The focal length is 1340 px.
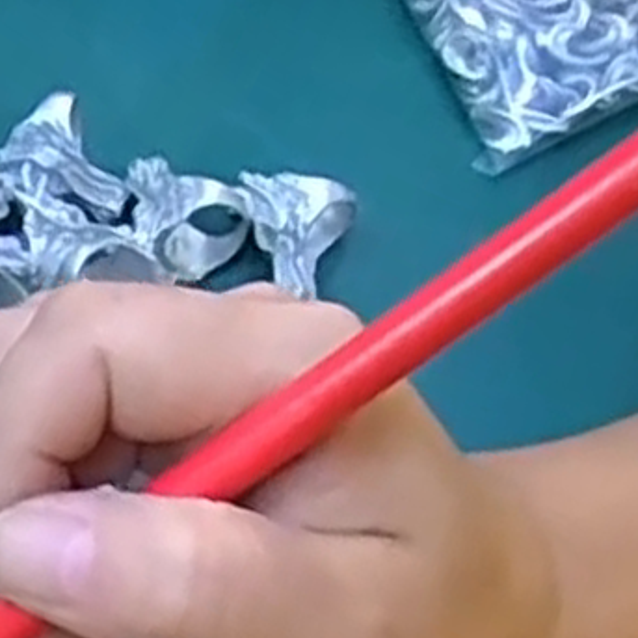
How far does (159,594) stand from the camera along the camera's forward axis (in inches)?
7.02

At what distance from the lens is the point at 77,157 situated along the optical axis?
36.2 cm

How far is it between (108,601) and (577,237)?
81 millimetres

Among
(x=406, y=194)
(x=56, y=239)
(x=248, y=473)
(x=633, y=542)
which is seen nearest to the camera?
(x=248, y=473)

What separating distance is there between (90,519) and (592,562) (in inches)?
4.10

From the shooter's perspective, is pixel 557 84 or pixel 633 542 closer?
pixel 633 542

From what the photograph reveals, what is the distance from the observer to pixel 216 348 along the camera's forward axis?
0.193 meters

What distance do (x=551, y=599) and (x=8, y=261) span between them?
0.163 m

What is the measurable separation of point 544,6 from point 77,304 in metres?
0.248

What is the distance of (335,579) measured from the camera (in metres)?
0.192

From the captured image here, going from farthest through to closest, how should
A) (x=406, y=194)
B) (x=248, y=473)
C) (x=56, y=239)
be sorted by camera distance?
(x=406, y=194) > (x=56, y=239) > (x=248, y=473)

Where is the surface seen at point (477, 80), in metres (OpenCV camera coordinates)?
(0.047, -0.071, 0.398)

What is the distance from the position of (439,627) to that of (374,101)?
224 millimetres

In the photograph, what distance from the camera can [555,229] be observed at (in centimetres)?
18.7

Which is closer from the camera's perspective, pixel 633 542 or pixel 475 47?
pixel 633 542

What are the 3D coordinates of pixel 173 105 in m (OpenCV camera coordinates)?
(-0.043, -0.064, 0.394)

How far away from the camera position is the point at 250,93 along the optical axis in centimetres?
39.6

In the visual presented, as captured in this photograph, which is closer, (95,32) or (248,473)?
(248,473)

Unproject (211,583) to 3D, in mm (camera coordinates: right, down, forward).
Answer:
(-14, 35, 180)

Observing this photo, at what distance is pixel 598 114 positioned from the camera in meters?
0.396

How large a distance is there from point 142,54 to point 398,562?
0.804 feet

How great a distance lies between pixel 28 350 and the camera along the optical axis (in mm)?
192

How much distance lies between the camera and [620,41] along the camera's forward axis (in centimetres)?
40.0
